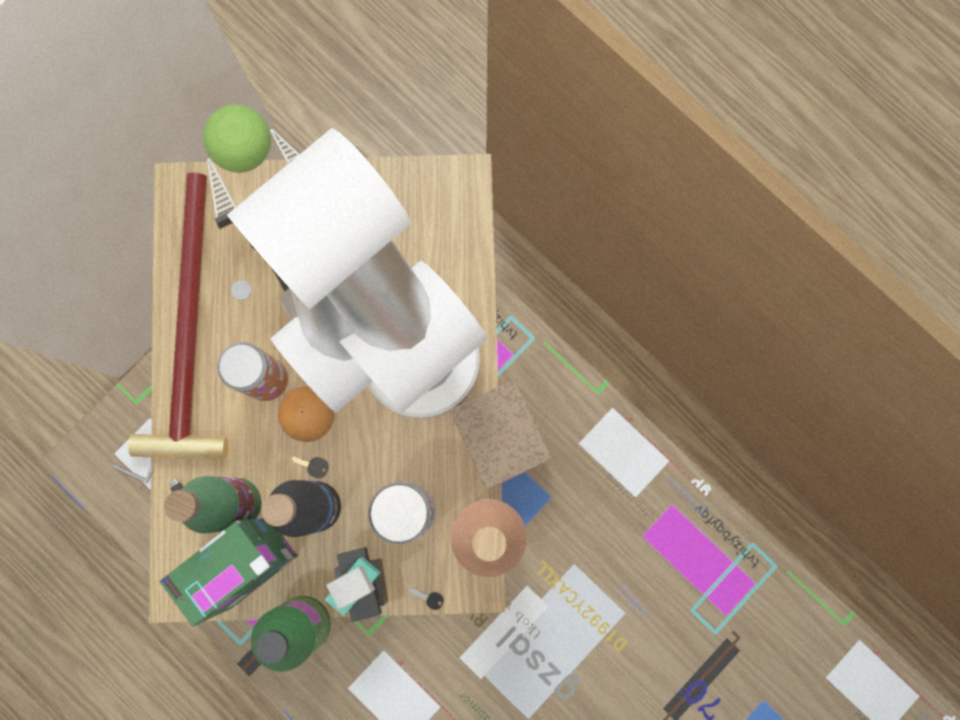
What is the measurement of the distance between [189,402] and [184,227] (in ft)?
0.689

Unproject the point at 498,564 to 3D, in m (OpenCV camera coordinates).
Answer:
(0.018, 0.197, 1.001)

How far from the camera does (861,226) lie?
7.137 feet

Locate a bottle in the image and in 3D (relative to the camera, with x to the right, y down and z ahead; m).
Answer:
(213, 503), at (-0.270, 0.145, 1.051)

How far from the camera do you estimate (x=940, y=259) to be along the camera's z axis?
2166 mm

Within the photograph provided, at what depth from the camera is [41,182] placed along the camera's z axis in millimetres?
1373

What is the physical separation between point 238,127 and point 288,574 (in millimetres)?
511

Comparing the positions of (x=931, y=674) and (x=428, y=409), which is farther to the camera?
(x=931, y=674)

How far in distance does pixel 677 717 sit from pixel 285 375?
23.70 inches

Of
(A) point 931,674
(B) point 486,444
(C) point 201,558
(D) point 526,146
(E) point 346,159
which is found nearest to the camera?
(E) point 346,159

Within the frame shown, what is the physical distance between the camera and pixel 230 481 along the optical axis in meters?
1.122

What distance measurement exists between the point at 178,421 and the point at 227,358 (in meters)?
0.149

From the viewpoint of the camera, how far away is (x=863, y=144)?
2198mm

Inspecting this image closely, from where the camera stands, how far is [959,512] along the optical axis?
146.1 centimetres

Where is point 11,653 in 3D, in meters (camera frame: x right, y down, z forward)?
(-0.935, 0.586, 2.070)

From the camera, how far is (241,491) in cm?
113.3

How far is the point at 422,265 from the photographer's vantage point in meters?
1.023

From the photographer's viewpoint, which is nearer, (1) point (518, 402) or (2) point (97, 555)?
(1) point (518, 402)
